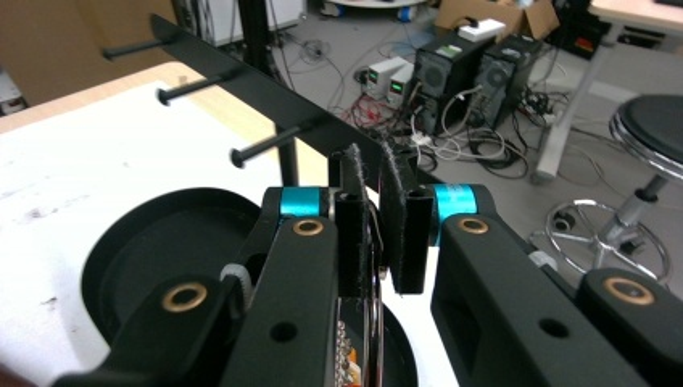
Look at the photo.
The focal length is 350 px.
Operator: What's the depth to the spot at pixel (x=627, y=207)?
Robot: roughly 89.1 centimetres
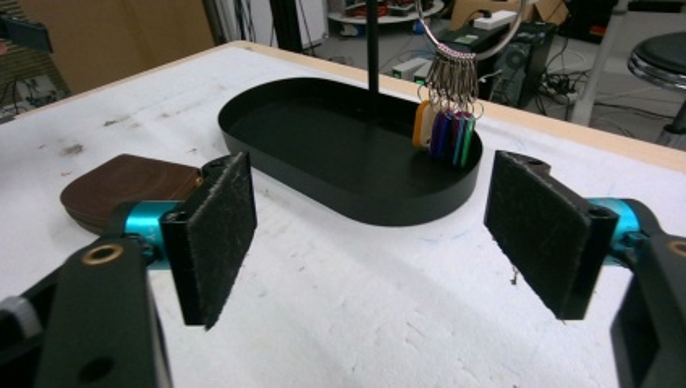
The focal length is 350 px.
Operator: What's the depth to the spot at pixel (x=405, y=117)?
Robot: roughly 38.7 centimetres
